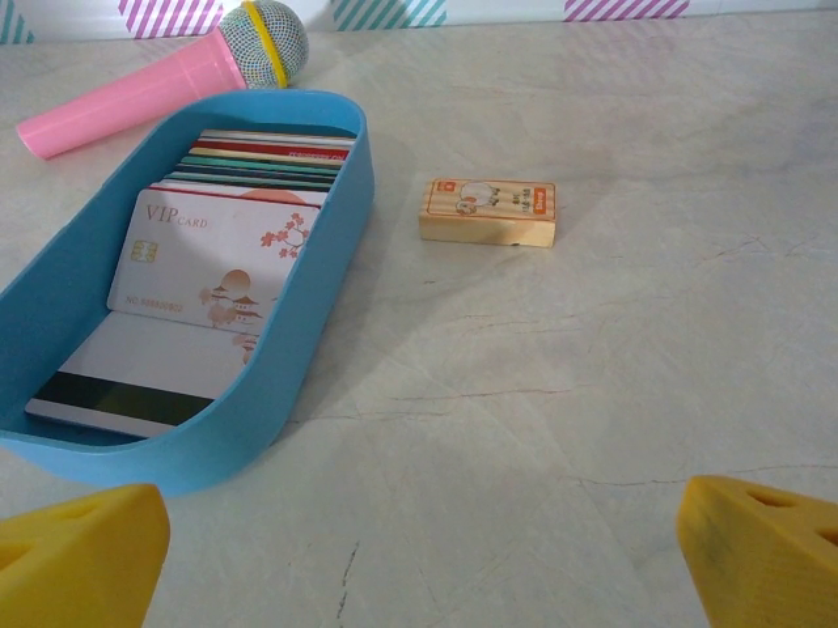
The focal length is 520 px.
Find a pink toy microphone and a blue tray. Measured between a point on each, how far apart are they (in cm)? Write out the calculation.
Pink toy microphone: at (257, 49), depth ≈ 31.0 cm
Blue tray: at (54, 304), depth ≈ 19.3 cm
Gap across the image ≈ 16.3 cm
Depth gap = 31.0 - 19.3 = 11.7 cm
Distance = sqrt(gap across the image^2 + depth gap^2) = sqrt(16.3^2 + 11.7^2) = 20.1 cm
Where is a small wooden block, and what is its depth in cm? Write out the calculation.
Position in the image: (466, 209)
Opposite edges: (423, 208), (555, 215)
Size in pixels = sqrt((555 - 423)^2 + (215 - 208)^2) = 132 px
Real size ≈ 5.9 cm
Depth = focal length * real size / size in pixels = 520 * 5.9 / 132 = 23.2 cm
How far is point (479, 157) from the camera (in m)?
0.28
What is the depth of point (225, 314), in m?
0.20
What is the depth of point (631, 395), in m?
0.18
